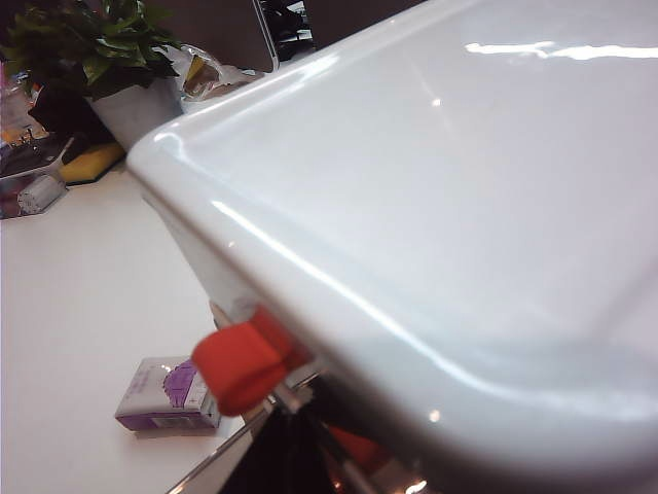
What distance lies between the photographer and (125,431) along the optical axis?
369 millimetres

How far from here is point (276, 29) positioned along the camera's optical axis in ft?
4.281

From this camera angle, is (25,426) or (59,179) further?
(59,179)

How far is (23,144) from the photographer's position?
989mm

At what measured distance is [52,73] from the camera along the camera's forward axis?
73.4 centimetres

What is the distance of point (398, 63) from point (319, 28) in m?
0.746

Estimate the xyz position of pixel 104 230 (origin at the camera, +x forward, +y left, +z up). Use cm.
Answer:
(67.3, 33.0, 2.2)

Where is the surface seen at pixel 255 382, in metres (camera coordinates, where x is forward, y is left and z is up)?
(0.084, 0.014, -0.024)

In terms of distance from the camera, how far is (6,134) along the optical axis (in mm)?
1070

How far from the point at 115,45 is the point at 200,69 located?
0.457 metres

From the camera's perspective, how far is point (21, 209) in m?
0.796

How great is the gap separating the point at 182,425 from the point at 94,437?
3.29 inches

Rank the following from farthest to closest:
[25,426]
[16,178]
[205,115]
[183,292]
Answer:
[16,178] > [183,292] > [25,426] > [205,115]

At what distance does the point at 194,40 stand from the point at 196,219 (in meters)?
1.421

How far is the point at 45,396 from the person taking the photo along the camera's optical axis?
0.425 meters

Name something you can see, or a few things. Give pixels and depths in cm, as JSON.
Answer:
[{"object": "red handle", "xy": [241, 360], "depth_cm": 8.6}]

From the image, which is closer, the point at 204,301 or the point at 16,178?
the point at 204,301

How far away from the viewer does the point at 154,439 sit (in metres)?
0.355
